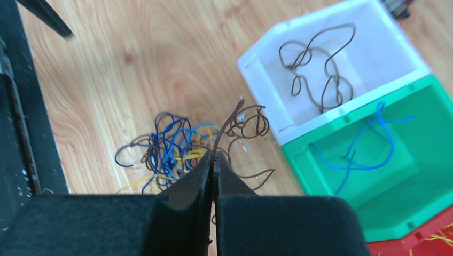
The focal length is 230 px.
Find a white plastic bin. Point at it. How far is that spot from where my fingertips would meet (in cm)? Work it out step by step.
Where the fingertips would meet: at (215, 156), depth ≈ 14.9 cm
White plastic bin: at (381, 64), depth ≈ 29.3 cm
Ahead = object depth - fingertip depth = 29.3 - 14.9 = 14.4 cm
Right of the fingertips ≈ 20.8 cm
Down from the fingertips ≈ -10.0 cm
Total distance = √(ahead² + right² + down²) = √(14.4² + 20.8² + (-10.0)²) = 27.2 cm
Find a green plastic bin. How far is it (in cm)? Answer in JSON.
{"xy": [397, 194], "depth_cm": 26.7}
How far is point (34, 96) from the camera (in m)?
0.300
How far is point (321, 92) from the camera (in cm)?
32.0
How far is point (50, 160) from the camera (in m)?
0.277
